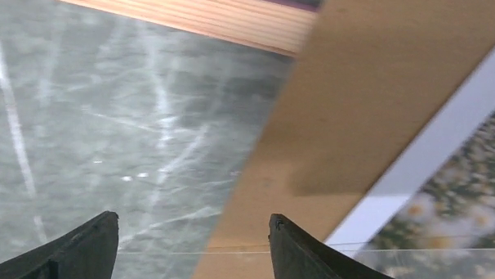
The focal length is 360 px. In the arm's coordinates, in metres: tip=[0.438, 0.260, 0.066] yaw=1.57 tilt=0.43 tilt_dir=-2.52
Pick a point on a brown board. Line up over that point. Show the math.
Brown board: pixel (376, 85)
Spot straight below the gripper: (219, 164)
Offset right in the picture ≈ 0.065 m
Offset up in the picture ≈ 0.053 m
Picture right, in the arm's axes = (cos(yaw), sin(yaw)) = (cos(1.57), sin(1.57)) = (0.001, 1.000)
Picture up, in the arm's axes = (-sin(yaw), cos(yaw)) = (-1.000, 0.001)
Move = offset right × picture right + offset up × picture up = 0.065 × (0.001, 1.000) + 0.053 × (-1.000, 0.001) = (-0.053, 0.065) m
New position = tip + move = (0.438, 0.260) + (-0.053, 0.065) = (0.385, 0.325) m
Distance to move = √((-0.053)² + 0.065²) = 0.084 m
Already lined up (within 0.02 m)? 0.084 ≥ 0.02, so no
